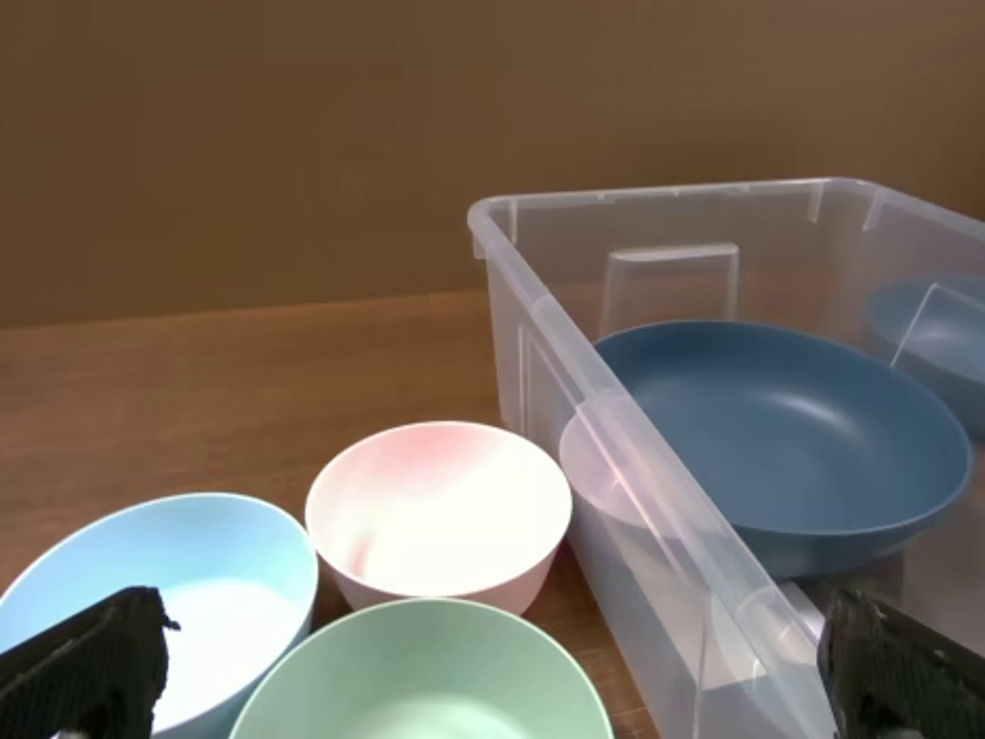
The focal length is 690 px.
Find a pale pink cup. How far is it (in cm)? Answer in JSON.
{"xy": [438, 508], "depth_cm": 35.9}
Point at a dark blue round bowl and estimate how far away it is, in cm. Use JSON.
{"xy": [821, 449], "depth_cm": 37.3}
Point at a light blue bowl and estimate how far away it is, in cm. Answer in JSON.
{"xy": [209, 546], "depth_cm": 31.3}
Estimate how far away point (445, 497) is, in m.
0.360
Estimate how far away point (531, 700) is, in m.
0.246
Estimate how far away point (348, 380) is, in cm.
48.9
